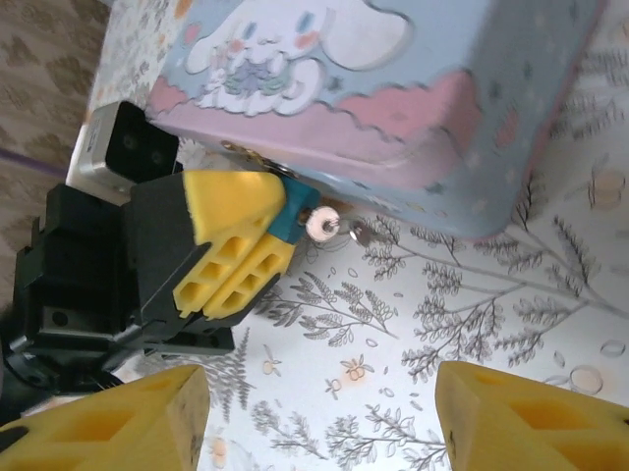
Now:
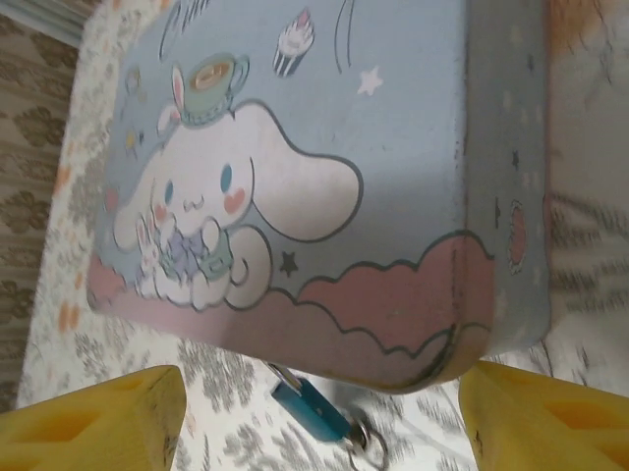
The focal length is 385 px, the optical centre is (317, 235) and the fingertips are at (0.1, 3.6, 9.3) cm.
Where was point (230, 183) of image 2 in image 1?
[305, 26]
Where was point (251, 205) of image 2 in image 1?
[318, 43]
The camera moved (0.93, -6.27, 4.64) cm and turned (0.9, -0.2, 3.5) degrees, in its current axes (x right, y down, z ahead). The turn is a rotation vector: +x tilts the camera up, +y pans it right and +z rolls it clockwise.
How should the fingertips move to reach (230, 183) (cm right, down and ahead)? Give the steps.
In image 1: (305, 26)
Lens distortion: small
Without the rotation = (305, 26) rotated by (-0.9, 0.2, -3.5) degrees = (294, 35)
Shift in y = 35 - 183 = -148 px
Pixels from centre = 35 - 235 = -200 px
Depth = (focal length * move down - pixels from centre * move ahead) / shift = (385 * (-6.27) - (-200) * 4.64) / (-148) = (-2413.95 - (-928)) / (-148) = -1485.95 / (-148) = 10.0 cm
Right of the camera = (x - centre x) * depth / focal length = (230 - 317) * 10.0 / 385 = -2.3 cm
Down from the camera = (y - centre y) * depth / focal length = (183 - 235) * 10.0 / 385 = -1.4 cm
Offset = (right, down, depth) - fingertips = (-2.3, -1.4, 10.0) - (0.1, 3.6, 9.3) = (-2.4, -5.0, 0.7) cm
Between the fingers? no
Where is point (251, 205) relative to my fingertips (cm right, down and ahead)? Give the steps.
In image 1: (318, 43)
Lens distortion: small
Without the rotation = (318, 43) rotated by (-0.9, 0.2, -3.5) degrees = (308, 51)
Shift in y = 51 - 205 = -154 px
Pixels from centre = 51 - 235 = -184 px
Depth = (focal length * move down - pixels from centre * move ahead) / shift = (385 * (-6.27) - (-184) * 4.64) / (-154) = (-2413.95 - (-853.76)) / (-154) = -1560.19 / (-154) = 10.1 cm
Right of the camera = (x - centre x) * depth / focal length = (251 - 317) * 10.1 / 385 = -1.7 cm
Down from the camera = (y - centre y) * depth / focal length = (205 - 235) * 10.1 / 385 = -0.8 cm
Offset = (right, down, depth) - fingertips = (-1.7, -0.8, 10.1) - (0.1, 3.6, 9.3) = (-1.8, -4.4, 0.8) cm
Between the fingers? no
